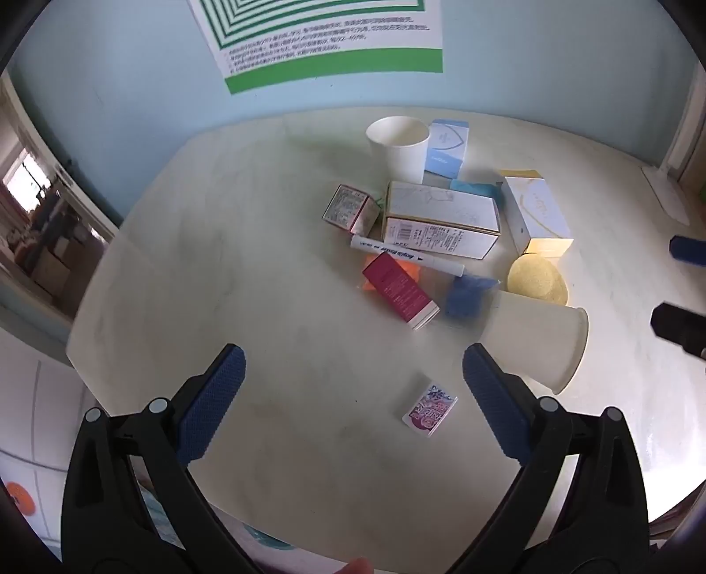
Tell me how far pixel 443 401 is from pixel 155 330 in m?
0.382

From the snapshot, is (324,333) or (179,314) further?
(179,314)

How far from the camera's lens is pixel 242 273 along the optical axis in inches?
12.95

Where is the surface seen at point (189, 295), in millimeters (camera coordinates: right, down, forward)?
(-232, 25, 330)

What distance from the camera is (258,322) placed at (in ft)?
0.942

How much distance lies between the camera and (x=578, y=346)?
0.146 metres

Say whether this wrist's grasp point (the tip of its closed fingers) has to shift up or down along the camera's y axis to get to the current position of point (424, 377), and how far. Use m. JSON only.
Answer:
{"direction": "down", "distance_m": 0.055}

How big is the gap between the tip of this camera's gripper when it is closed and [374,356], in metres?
0.123

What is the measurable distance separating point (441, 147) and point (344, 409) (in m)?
0.333

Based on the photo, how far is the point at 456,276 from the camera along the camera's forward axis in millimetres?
255

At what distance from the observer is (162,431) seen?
53 millimetres

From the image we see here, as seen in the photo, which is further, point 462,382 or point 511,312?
point 462,382

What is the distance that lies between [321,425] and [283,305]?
0.446 ft

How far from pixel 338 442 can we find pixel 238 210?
14.30 inches

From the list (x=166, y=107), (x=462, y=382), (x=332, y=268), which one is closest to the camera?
(x=462, y=382)

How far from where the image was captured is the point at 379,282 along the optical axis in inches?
9.33

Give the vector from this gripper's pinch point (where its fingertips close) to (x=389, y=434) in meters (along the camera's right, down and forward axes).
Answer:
(0.030, 0.101, 0.076)

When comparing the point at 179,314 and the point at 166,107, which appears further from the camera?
the point at 166,107

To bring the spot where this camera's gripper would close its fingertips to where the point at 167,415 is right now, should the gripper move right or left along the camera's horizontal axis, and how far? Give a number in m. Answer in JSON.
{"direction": "left", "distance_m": 0.057}

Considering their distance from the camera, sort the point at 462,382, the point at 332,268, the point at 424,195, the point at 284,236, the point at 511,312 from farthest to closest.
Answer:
the point at 284,236
the point at 332,268
the point at 424,195
the point at 462,382
the point at 511,312

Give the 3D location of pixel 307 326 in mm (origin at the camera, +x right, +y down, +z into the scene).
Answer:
(-49, 51, 275)

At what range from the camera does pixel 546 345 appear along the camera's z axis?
164mm

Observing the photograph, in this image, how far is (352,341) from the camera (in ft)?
0.846

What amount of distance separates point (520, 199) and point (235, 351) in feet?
1.029

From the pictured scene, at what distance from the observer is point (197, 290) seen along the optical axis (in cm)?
33.0

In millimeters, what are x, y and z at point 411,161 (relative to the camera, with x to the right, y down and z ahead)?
(64, -130, 283)

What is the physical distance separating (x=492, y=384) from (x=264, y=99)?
699 millimetres
